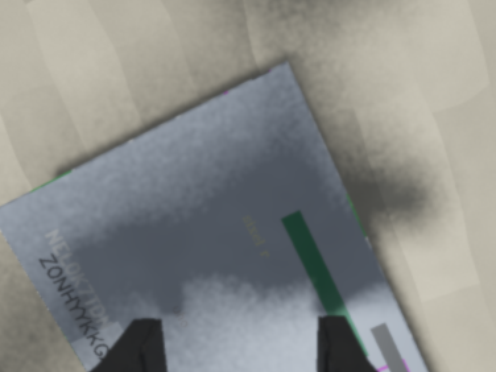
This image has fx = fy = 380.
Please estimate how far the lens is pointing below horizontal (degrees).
83 degrees.

